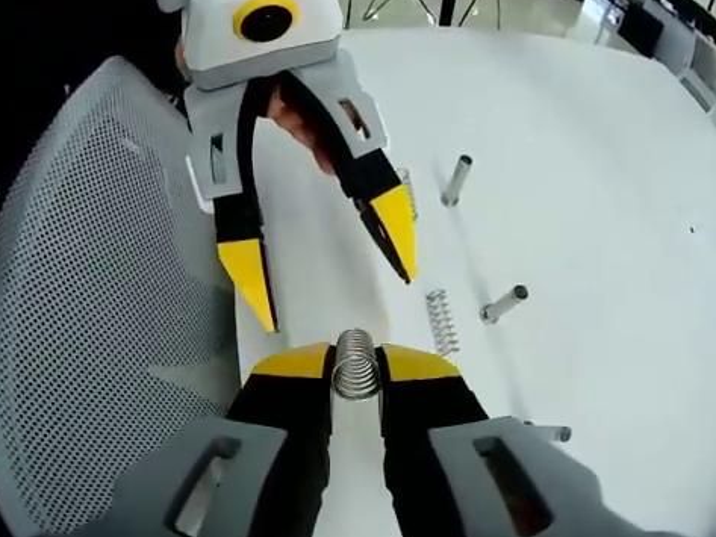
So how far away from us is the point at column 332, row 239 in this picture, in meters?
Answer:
About 0.283 meters.
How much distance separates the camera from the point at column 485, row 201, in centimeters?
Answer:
About 30.7 centimeters.
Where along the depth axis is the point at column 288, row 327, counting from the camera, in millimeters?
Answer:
About 246 millimeters.
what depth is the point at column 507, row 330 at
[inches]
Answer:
About 9.8 inches.
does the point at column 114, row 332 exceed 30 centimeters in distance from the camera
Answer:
No.
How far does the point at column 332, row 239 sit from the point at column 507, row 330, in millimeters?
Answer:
About 173 millimeters.
